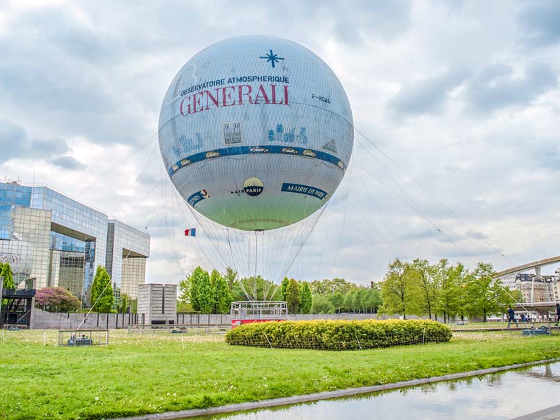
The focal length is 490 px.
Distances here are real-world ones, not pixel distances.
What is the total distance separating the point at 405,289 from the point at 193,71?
36.9 meters

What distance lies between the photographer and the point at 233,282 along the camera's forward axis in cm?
7281

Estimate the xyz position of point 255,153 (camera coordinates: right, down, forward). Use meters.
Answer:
(-1.16, -2.69, 23.15)

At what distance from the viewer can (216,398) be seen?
9.27 meters

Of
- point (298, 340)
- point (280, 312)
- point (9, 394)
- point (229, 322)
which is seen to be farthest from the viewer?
point (229, 322)

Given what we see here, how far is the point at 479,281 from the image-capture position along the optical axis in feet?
157

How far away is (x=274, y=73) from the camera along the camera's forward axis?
911 inches

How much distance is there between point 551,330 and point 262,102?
80.3 feet

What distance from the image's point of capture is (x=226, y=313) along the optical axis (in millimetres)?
79434

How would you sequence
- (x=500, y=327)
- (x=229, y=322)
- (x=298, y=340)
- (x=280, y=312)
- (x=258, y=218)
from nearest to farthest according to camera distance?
(x=298, y=340) → (x=258, y=218) → (x=280, y=312) → (x=500, y=327) → (x=229, y=322)

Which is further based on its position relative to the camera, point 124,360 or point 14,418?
point 124,360

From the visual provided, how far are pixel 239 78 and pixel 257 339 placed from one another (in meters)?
12.6

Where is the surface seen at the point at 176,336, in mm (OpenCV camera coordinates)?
(-6999, 8499, 32996)

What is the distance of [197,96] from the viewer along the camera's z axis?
2342cm

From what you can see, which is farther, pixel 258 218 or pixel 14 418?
pixel 258 218

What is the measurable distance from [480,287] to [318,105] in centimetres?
3231

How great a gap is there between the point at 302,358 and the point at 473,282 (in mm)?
37195

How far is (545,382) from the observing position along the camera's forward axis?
37.3ft

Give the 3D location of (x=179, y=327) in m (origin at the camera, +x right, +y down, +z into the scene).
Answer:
(-9.15, 10.59, 44.34)

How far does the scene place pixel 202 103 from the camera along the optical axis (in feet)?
75.9

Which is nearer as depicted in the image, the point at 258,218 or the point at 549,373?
the point at 549,373

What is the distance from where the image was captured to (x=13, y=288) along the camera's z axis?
185ft

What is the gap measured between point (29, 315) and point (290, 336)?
41.3 meters
